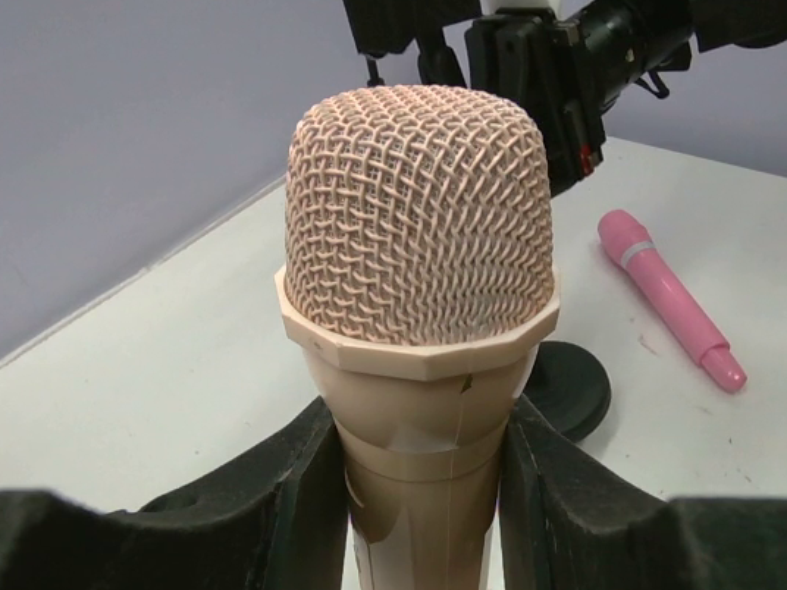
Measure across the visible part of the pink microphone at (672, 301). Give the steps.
Physical span ≈ 3.2 cm
Edges: (658, 313), (686, 291)
Span in pixels = √((686 - 658)² + (313 - 291)²) = 36 px
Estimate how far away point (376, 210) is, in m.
0.080
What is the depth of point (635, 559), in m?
0.044
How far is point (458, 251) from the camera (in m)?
0.084
